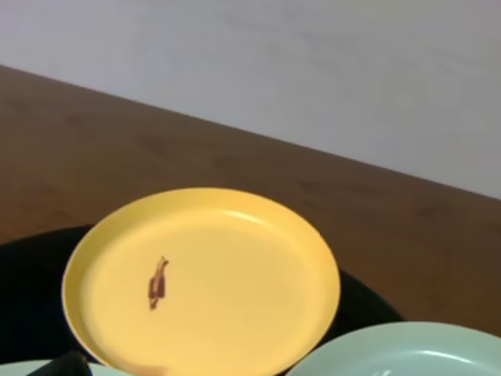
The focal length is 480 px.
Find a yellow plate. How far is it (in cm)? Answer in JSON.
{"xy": [202, 283], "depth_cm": 34.6}
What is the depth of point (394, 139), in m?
0.602
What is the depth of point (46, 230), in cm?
39.3
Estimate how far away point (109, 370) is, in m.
0.267
